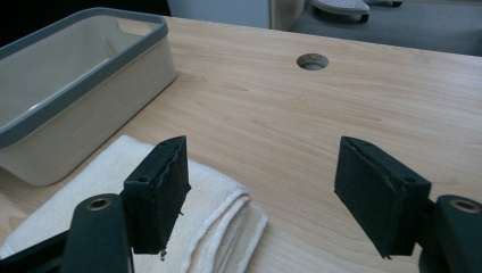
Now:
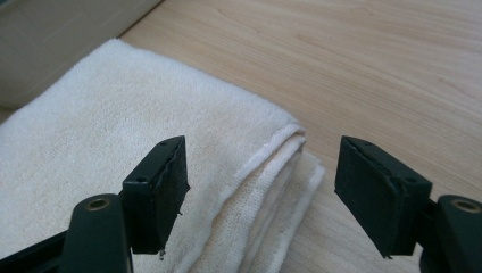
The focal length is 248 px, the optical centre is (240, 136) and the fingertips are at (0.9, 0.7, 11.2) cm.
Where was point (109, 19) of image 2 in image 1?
[117, 116]
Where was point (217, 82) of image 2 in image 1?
[194, 164]
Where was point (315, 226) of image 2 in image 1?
[264, 259]
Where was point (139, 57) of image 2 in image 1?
[142, 149]
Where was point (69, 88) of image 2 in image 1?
[97, 173]
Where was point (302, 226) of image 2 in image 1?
[256, 259]
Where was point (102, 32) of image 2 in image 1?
[111, 125]
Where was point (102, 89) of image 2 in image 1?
[119, 172]
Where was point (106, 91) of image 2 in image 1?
[121, 174]
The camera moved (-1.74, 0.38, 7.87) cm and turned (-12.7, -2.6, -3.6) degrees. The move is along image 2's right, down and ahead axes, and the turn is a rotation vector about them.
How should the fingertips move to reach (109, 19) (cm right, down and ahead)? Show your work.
Same point in image 1: (117, 116)
Lens distortion: small
Corrected for the turn = (117, 116) rotated by (12.7, 2.6, 3.6) degrees = (129, 52)
Parallax in y = 52 − 19 = 33 px
Pixels from centre = 52 − 136 = -84 px
Depth = (focal length × move down − pixels from centre × move ahead) ÷ parallax = (248 × 0.38 − (-84) × 7.87) ÷ 33 = (94.24 − (-661.08)) ÷ 33 = 755.32 ÷ 33 = 22.9 cm
Right of the camera = (x − centre x) × depth ÷ focal length = (109 − 240) × 22.9 ÷ 248 = -12.1 cm
Down from the camera = (y − centre y) × depth ÷ focal length = (19 − 136) × 22.9 ÷ 248 = -10.8 cm
From the fingertips = (right, down, depth) − fingertips = (-12.1, -10.8, 22.9) − (0.9, 0.7, 11.2) = (-13.0, -11.5, 11.7) cm
If I closed now, would that point be between the fingertips? no
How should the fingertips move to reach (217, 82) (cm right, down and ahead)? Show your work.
Same point in image 1: (194, 164)
Lens distortion: small
Corrected for the turn = (194, 164) rotated by (12.7, 2.6, 3.6) degrees = (206, 106)
Parallax in y = 106 − 82 = 24 px
Pixels from centre = 106 − 136 = -30 px
Depth = (focal length × move down − pixels from centre × move ahead) ÷ parallax = (248 × 0.38 − (-30) × 7.87) ÷ 24 = (94.24 − (-236.1)) ÷ 24 = 330.34 ÷ 24 = 13.8 cm
Right of the camera = (x − centre x) × depth ÷ focal length = (217 − 240) × 13.8 ÷ 248 = -1.3 cm
Down from the camera = (y − centre y) × depth ÷ focal length = (82 − 136) × 13.8 ÷ 248 = -3.0 cm
From the fingertips = (right, down, depth) − fingertips = (-1.3, -3.0, 13.8) − (0.9, 0.7, 11.2) = (-2.2, -3.7, 2.6) cm
If I closed now, would that point be between the fingertips? no
